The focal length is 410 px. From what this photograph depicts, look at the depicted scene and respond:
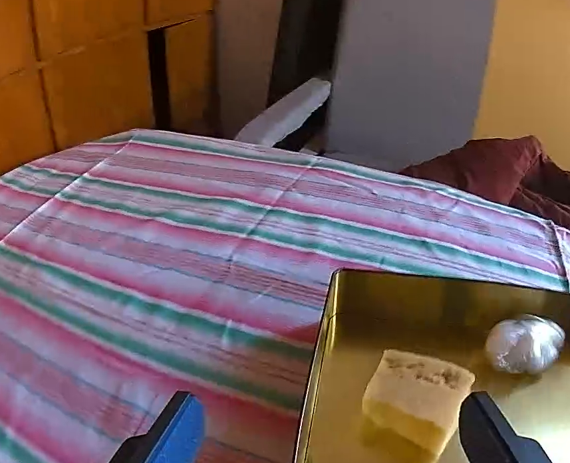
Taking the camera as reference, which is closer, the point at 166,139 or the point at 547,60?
the point at 166,139

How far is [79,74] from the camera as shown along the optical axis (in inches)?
32.55

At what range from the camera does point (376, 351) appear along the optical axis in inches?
12.32

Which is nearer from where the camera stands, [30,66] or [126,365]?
[126,365]

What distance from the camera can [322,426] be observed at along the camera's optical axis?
0.852ft

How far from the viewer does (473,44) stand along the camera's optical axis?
0.84 metres

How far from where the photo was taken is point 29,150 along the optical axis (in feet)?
2.45

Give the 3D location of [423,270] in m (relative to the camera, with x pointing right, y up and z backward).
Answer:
(0.139, -0.037, -0.395)

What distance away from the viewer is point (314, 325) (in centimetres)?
34.1

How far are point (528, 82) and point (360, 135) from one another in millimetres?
457

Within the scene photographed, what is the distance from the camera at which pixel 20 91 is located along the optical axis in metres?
0.68

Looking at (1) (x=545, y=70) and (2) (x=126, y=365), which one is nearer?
(2) (x=126, y=365)

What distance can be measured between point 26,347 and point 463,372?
0.38m

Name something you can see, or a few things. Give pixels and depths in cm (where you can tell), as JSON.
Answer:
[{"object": "clear crumpled plastic ball", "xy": [525, 344]}, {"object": "round table", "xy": [107, 245], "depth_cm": 44.4}, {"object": "yellow sponge block", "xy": [417, 405], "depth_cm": 23.2}]

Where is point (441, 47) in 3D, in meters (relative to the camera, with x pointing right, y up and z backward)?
(0.366, 0.464, -0.880)

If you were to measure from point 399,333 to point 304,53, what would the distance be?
95.3cm

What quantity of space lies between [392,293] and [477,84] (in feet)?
2.57

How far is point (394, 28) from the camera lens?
912 mm
